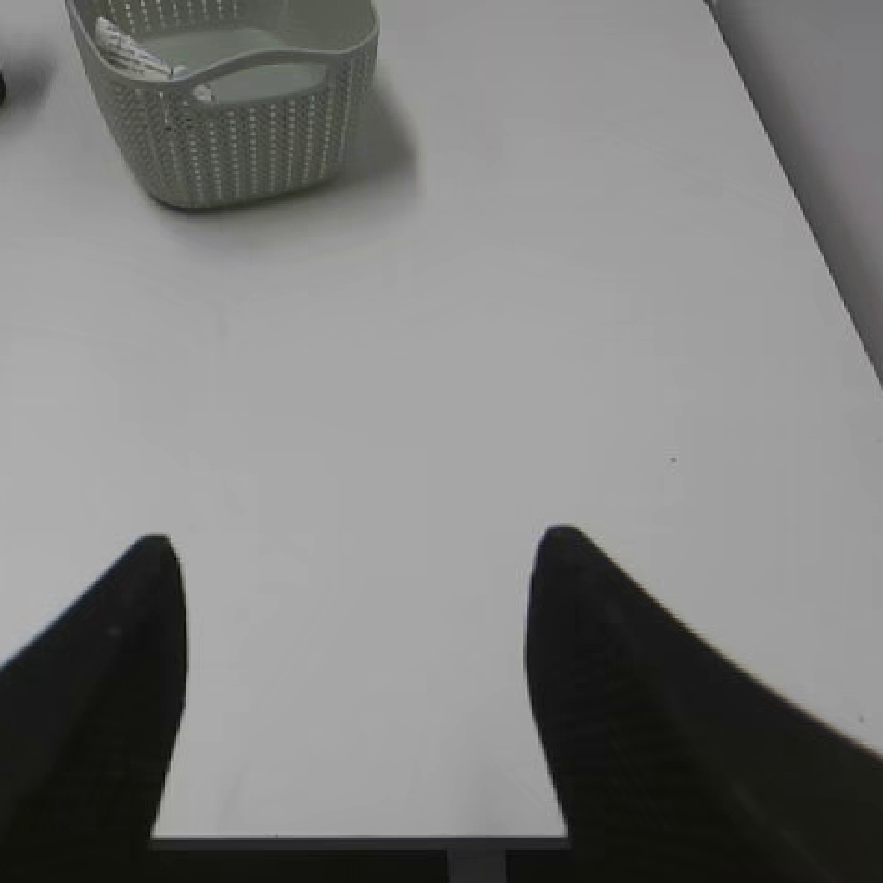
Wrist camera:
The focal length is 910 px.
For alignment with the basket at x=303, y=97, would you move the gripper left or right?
left
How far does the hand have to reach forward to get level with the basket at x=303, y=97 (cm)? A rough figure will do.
37
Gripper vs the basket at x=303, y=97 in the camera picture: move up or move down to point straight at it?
up
